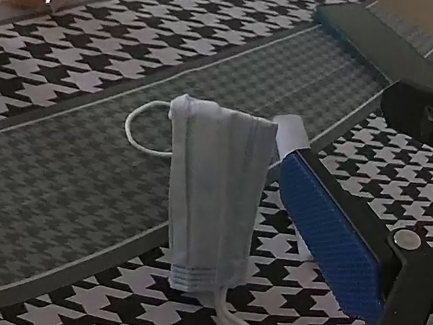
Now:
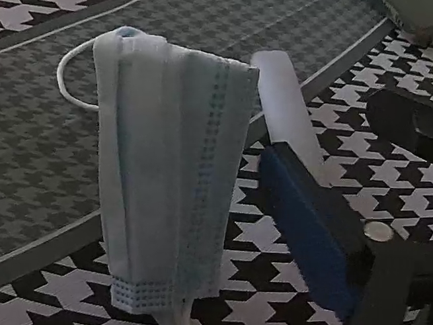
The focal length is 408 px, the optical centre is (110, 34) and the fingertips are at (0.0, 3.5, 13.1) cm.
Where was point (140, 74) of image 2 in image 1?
[201, 126]
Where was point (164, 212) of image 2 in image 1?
[213, 220]
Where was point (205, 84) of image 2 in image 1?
[243, 135]
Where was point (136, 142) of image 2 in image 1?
[197, 172]
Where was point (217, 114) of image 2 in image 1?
[249, 157]
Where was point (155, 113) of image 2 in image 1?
[211, 152]
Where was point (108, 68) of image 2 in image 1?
[180, 122]
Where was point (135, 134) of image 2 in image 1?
[196, 166]
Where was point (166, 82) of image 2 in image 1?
[219, 132]
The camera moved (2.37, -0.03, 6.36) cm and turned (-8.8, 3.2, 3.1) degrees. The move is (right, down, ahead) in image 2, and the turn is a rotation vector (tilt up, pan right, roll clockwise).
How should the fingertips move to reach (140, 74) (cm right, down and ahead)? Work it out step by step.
In image 1: (201, 126)
Lens distortion: too large to triangulate
Estimated depth: about 11.7 cm
Right of the camera = (x - centre x) * depth / focal length = (140 - 110) * 11.7 / 408 = 0.9 cm
Down from the camera = (y - centre y) * depth / focal length = (74 - 34) * 11.7 / 408 = 1.1 cm
From the fingertips = (right, down, depth) - fingertips = (0.9, 1.1, 11.7) - (0.0, 3.5, 13.1) = (0.9, -2.4, -1.4) cm
Between the fingers? no
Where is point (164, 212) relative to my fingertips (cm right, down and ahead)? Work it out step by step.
In image 1: (213, 220)
Lens distortion: too large to triangulate
Estimated depth: about 11.2 cm
Right of the camera: about 1.6 cm
Down from the camera: about 5.3 cm
From the fingertips = (right, down, depth) - fingertips = (1.6, 5.3, 11.2) - (0.0, 3.5, 13.1) = (1.6, 1.8, -1.9) cm
Between the fingers? maybe
